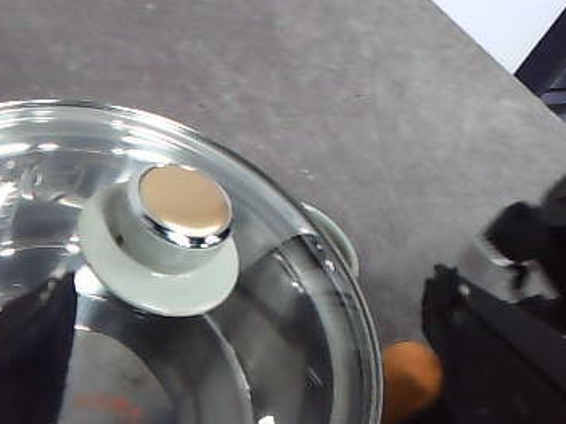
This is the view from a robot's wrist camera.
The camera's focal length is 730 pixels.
Prompt: Up or down in my own frame, to aim at the lid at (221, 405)?
Response: down

Prompt: how much to nudge the hand left or right for the lid
I need it in cm.
Response: 1.8 centimetres to the left

Prompt: I need the approach-axis distance from the fingertips to the lid. I need it in cm.
Response: 22.1 centimetres

